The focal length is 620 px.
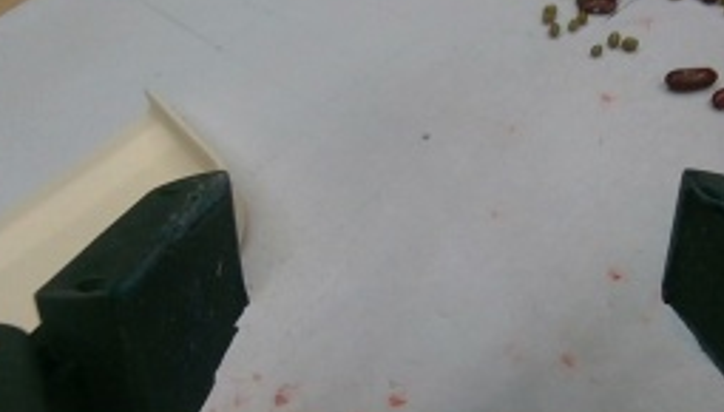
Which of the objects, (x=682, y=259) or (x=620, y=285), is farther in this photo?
(x=620, y=285)

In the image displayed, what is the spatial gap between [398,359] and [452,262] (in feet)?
0.111

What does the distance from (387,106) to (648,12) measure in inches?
4.12

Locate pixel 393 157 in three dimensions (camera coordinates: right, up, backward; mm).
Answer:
(11, 16, -215)

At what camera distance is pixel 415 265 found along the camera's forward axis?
0.184 m

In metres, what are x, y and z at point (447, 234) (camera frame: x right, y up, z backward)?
(0.027, -0.009, -0.188)

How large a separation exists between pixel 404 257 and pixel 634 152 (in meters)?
0.080

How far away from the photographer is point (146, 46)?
1.008 feet

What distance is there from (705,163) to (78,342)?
174 millimetres

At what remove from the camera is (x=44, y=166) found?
26.8 centimetres

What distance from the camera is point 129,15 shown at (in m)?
0.332

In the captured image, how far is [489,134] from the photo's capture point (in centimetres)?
21.0

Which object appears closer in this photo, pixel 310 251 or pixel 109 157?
pixel 310 251

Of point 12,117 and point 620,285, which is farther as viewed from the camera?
point 12,117

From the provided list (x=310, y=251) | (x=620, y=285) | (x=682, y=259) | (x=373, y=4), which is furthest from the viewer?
(x=373, y=4)

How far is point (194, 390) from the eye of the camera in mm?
91

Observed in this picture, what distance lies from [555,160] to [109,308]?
6.05 inches

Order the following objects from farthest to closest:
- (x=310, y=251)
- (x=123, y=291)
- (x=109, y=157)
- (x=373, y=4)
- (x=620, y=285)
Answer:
(x=373, y=4) > (x=109, y=157) > (x=310, y=251) > (x=620, y=285) > (x=123, y=291)

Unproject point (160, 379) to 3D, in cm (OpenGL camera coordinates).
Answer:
(-2.6, -2.3, -8.2)

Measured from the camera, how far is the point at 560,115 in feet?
0.678

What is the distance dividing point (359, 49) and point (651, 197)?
0.447 ft

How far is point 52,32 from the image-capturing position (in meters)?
0.341

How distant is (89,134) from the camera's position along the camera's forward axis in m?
0.273
